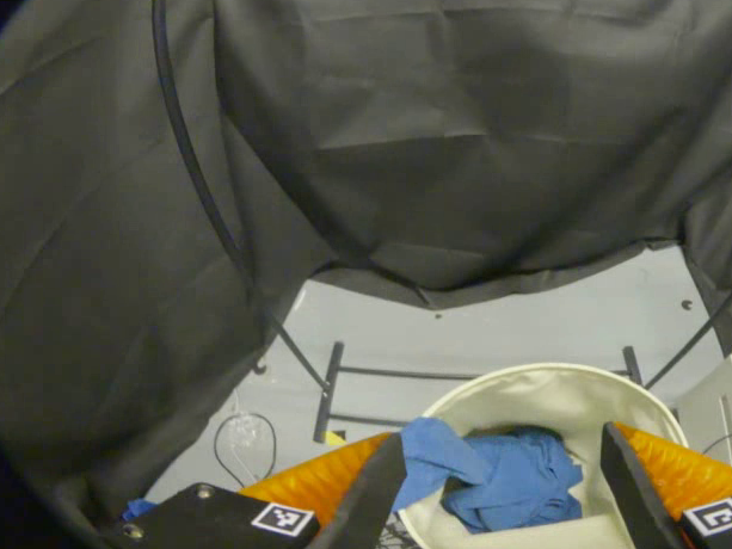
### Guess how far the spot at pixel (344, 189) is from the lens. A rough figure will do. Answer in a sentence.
Looking through the camera, the spot at pixel (344, 189) is about 40 inches away.

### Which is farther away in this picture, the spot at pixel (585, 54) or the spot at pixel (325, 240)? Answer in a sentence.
Between the spot at pixel (585, 54) and the spot at pixel (325, 240), the object deeper in the scene is the spot at pixel (325, 240).

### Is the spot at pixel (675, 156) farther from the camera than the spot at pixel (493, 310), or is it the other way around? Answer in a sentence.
Of the spot at pixel (675, 156) and the spot at pixel (493, 310), the camera is farther from the spot at pixel (493, 310).

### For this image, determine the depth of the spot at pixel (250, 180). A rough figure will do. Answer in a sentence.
The camera's distance to the spot at pixel (250, 180) comes out to 40 inches.

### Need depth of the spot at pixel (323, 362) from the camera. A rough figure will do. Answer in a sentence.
Looking through the camera, the spot at pixel (323, 362) is about 46 inches away.

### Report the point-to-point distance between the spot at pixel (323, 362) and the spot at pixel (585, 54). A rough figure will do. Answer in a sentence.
Measured in 3D, the distance from the spot at pixel (323, 362) to the spot at pixel (585, 54) is 47 inches.

